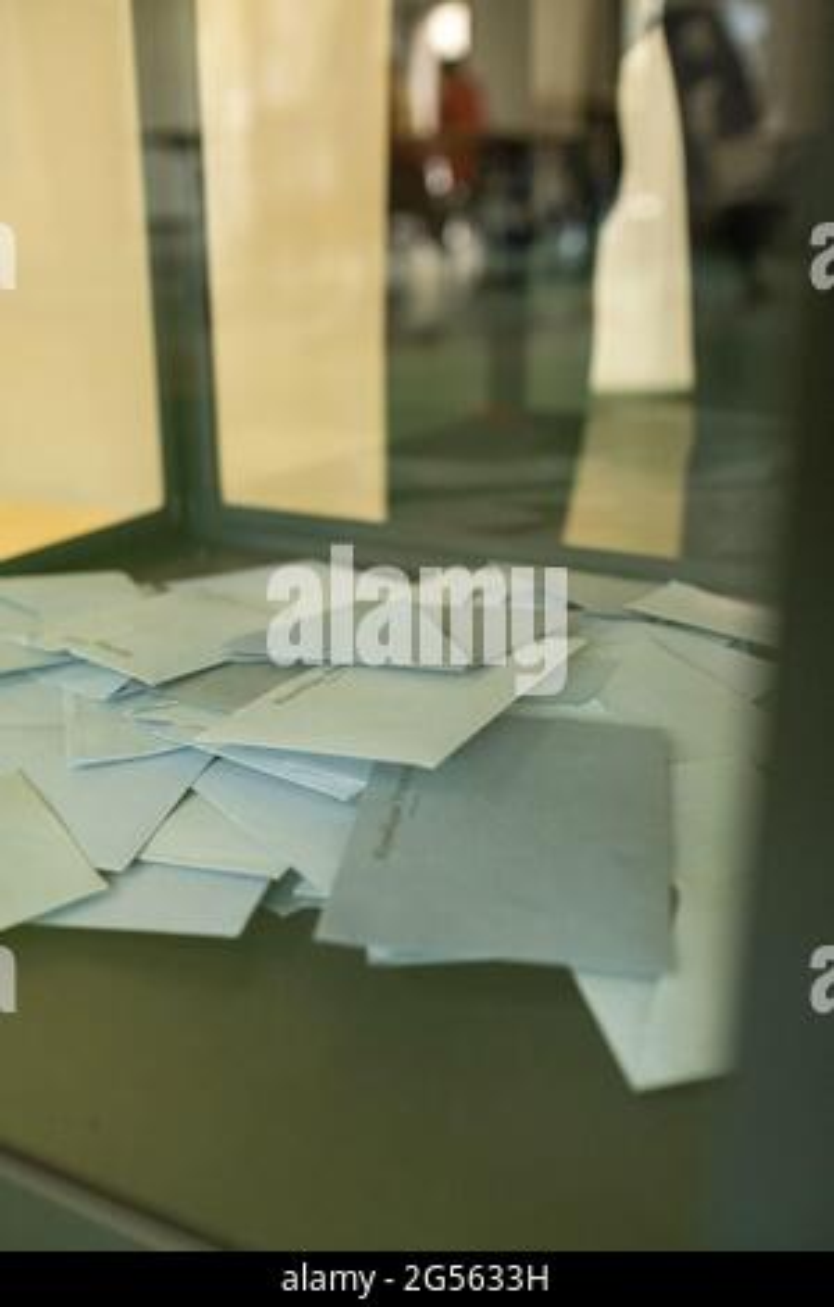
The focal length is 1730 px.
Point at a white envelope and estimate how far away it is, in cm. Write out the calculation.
Position in the image: (373, 713)
Edge pixels: (201, 738), (543, 679)
Size in pixels = √((543 - 201)² + (738 - 679)²) = 347 px
Actual size ≈ 13.0 cm
Depth = focal length · actual size / size in pixels = 1730 · 13.0 / 347 = 64.8 cm
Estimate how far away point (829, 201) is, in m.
0.358
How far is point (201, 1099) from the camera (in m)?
0.504
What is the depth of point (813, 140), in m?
0.356
